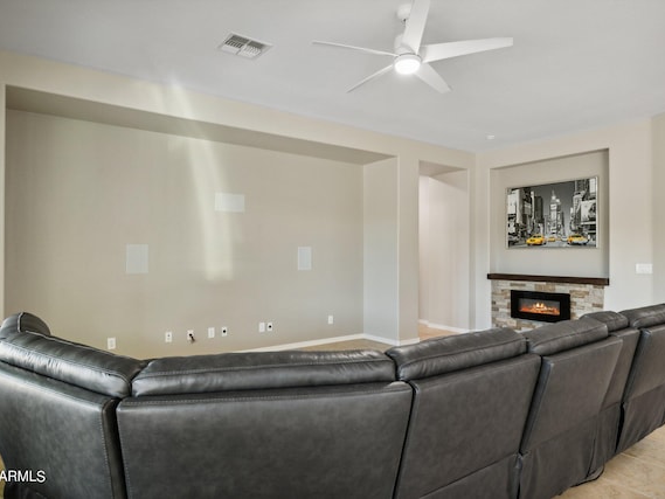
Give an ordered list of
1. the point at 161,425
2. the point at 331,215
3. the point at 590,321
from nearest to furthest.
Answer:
the point at 161,425 < the point at 590,321 < the point at 331,215

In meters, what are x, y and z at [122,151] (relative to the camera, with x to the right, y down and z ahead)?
(-2.29, -1.07, 4.74)

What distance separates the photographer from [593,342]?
2.22 m

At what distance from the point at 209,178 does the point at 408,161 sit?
279cm

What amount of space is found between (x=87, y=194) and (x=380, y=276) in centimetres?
392

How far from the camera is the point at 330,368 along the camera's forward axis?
147cm

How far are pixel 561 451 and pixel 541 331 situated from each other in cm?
67

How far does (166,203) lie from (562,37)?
4.19 m

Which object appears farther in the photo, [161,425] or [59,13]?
[59,13]

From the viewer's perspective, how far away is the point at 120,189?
4735 mm

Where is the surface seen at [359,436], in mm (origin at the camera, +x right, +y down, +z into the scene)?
(88, 611, 1420)

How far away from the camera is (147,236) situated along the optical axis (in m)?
4.90

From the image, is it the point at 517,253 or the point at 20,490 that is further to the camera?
the point at 517,253

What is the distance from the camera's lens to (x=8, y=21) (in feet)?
10.2

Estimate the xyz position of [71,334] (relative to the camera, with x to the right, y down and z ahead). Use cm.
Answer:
(-266, 87, 445)

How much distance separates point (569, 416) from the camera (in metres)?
2.16

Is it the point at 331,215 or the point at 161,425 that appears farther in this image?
the point at 331,215

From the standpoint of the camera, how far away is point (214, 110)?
4.56 metres

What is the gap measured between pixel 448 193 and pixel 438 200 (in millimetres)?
236

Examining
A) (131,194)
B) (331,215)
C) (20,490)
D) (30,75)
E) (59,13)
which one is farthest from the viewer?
(331,215)

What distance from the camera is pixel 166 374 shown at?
135 centimetres

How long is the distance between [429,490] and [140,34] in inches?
139

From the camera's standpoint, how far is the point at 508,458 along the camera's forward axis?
1959mm
